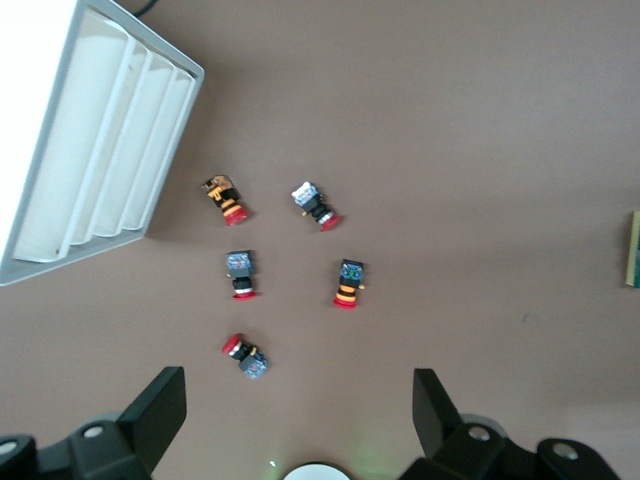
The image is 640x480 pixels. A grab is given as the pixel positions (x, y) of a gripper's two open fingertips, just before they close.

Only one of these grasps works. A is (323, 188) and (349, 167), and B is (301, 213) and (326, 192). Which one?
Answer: B

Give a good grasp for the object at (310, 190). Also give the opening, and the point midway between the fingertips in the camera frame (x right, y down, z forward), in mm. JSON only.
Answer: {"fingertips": [[303, 217], [329, 196]], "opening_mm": 52, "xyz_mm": [-11, -59, 612]}

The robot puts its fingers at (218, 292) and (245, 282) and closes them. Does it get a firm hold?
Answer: No

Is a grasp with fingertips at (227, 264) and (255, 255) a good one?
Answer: Yes

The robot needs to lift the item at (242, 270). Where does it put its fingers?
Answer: [[227, 274], [259, 273]]

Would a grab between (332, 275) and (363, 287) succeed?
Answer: Yes

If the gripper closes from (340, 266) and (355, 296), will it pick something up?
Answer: No

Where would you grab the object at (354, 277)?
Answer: [[332, 278], [365, 285]]

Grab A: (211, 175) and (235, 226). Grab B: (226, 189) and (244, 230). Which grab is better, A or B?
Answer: A

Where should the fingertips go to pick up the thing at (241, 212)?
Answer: [[213, 206], [241, 185]]

